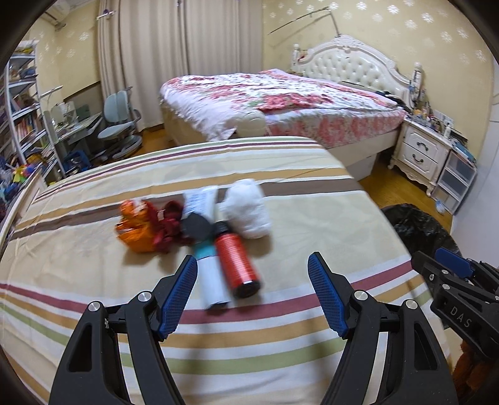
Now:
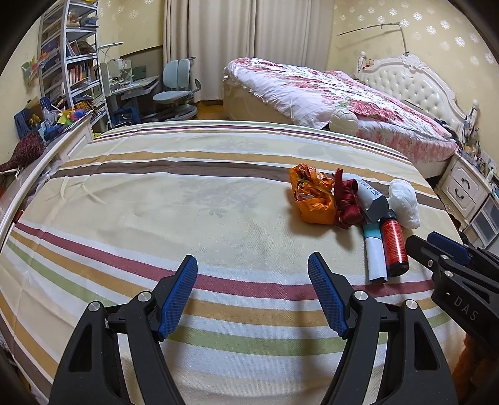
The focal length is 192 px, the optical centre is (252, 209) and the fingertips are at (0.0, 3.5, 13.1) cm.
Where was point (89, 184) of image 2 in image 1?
[29, 243]
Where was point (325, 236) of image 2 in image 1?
[149, 263]
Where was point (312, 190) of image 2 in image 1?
[129, 224]
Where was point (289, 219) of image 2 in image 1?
[126, 251]
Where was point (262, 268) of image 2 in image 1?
[101, 294]
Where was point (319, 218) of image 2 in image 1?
[140, 247]
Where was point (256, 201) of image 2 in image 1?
[110, 239]
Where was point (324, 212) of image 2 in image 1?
[139, 242]
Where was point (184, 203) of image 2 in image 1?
[72, 249]
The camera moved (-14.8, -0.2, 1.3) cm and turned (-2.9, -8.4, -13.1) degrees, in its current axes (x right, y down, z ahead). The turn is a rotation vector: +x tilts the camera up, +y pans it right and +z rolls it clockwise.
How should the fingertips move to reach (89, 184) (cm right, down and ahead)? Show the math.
In image 1: (29, 243)
Lens distortion: too large to triangulate
Depth by eye ≈ 20.2 cm
Right of the camera ≈ -23.8 cm
Down from the camera ≈ -3.7 cm
Offset = (right, down, depth) - fingertips = (-23.8, -3.7, 20.2) - (0.0, 3.5, 13.1) = (-23.8, -7.2, 7.1) cm
Would closing now pinch that exact spot? no
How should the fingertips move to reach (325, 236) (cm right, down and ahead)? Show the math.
In image 1: (149, 263)
Lens distortion: too large to triangulate
Depth by eye ≈ 16.3 cm
Right of the camera ≈ 6.6 cm
Down from the camera ≈ 2.4 cm
Offset = (right, down, depth) - fingertips = (6.6, 2.4, 16.3) - (0.0, 3.5, 13.1) = (6.6, -1.1, 3.2) cm
Would closing now pinch that exact spot? no
